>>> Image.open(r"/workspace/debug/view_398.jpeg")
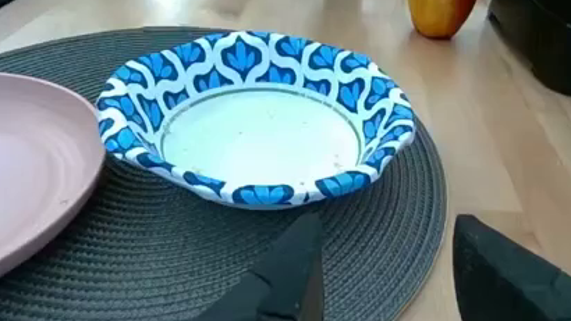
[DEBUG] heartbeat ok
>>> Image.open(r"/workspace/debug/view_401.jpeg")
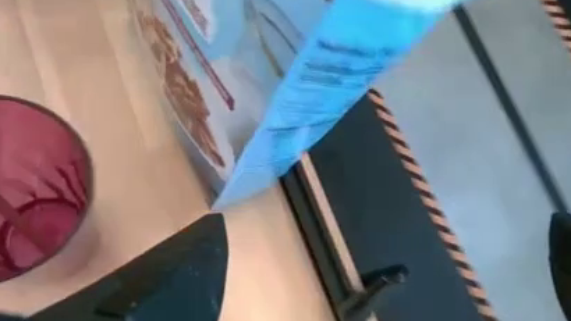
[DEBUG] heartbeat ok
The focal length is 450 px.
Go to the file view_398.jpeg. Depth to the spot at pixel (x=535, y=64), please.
Around 437mm
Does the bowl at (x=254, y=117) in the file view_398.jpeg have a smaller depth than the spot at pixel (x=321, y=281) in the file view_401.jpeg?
Yes
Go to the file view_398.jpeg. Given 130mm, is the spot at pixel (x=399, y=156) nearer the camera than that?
No
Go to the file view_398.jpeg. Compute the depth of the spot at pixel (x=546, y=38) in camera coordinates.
Around 424mm
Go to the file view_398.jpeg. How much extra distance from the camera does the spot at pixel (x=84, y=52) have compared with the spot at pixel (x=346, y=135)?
Around 88mm
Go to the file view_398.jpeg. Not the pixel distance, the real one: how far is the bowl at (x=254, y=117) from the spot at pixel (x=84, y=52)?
Around 174mm
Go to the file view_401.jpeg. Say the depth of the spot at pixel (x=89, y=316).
Around 66mm
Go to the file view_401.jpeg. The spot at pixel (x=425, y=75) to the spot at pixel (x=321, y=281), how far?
Around 1159mm
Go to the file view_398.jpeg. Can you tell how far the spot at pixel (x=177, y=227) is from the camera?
Around 238mm
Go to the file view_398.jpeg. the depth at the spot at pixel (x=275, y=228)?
Around 241mm
